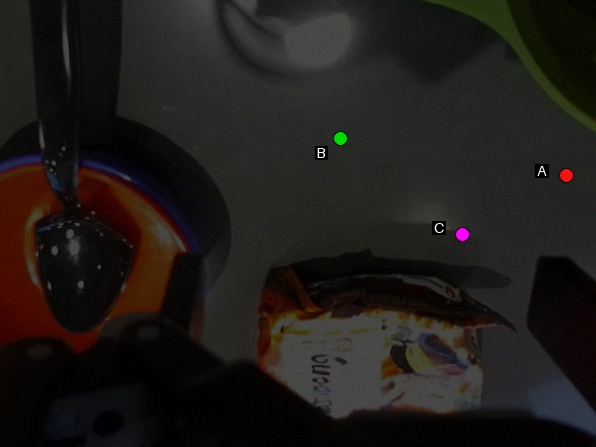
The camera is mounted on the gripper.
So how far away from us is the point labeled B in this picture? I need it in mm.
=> 319 mm
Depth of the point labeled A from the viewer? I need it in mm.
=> 326 mm
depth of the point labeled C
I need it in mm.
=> 348 mm
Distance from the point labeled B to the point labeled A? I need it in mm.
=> 119 mm
